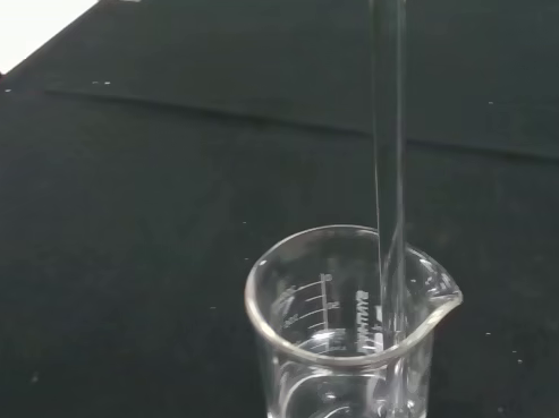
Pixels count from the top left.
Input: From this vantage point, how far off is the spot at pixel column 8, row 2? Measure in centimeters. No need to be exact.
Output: 65
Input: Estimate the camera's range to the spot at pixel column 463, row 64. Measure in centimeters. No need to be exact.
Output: 55
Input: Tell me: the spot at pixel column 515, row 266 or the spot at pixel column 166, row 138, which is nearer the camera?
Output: spot at pixel column 515, row 266
